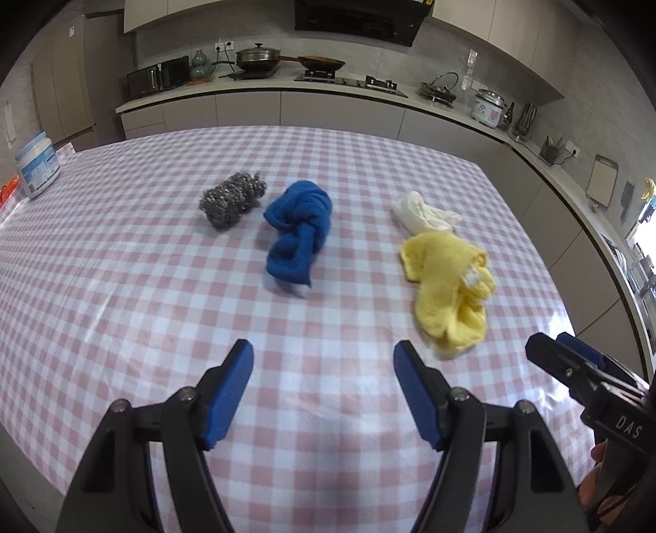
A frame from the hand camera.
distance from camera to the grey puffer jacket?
not in view
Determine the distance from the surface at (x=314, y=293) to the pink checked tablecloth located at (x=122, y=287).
19.7 centimeters
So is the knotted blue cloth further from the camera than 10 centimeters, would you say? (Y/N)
Y
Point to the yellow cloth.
(x=449, y=287)
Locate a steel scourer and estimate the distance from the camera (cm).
(x=231, y=199), 23.5 centimeters
